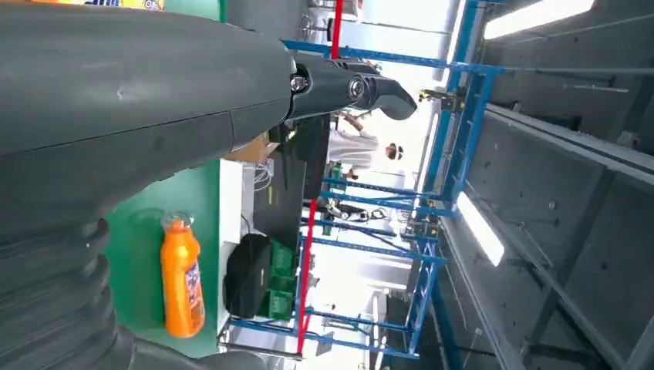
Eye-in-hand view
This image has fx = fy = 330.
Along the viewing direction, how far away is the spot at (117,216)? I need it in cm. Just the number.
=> 53.4
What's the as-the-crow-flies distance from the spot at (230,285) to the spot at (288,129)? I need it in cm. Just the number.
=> 57.2
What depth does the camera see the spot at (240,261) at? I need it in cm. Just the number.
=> 108.8
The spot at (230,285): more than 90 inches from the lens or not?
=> No.
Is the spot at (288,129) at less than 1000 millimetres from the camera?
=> Yes.
